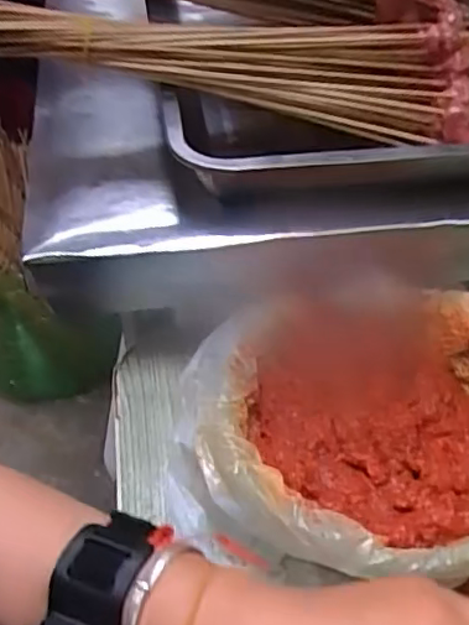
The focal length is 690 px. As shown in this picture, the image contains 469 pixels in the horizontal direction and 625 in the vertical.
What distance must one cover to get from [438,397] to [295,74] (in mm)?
248

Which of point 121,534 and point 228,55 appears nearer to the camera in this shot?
point 121,534

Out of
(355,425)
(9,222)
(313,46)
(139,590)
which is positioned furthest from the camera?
(9,222)

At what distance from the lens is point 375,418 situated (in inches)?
17.49

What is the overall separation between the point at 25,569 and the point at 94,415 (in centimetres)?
86.3

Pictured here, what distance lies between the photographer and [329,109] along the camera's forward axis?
0.497 metres

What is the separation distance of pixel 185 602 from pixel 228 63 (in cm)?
36.0

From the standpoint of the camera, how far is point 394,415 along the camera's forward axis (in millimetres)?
445

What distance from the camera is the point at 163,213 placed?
0.482 metres

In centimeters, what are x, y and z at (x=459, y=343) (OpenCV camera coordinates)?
(15.9, 2.2, 48.2)

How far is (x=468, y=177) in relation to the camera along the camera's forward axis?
491mm

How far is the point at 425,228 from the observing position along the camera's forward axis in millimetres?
492

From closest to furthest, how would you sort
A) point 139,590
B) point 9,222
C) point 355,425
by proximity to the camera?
point 139,590
point 355,425
point 9,222

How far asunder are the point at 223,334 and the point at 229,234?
2.71 inches

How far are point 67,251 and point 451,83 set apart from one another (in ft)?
0.953

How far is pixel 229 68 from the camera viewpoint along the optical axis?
0.497 metres

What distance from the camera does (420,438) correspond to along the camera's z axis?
441 millimetres

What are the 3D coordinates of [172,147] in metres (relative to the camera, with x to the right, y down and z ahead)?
(-0.040, -0.108, 0.454)

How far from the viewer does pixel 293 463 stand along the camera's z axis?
1.396 ft

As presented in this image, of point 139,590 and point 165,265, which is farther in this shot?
point 165,265

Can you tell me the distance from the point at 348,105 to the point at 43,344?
2.521ft

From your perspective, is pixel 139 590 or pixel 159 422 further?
pixel 159 422

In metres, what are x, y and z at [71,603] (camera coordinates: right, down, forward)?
(-0.070, 0.124, 0.297)
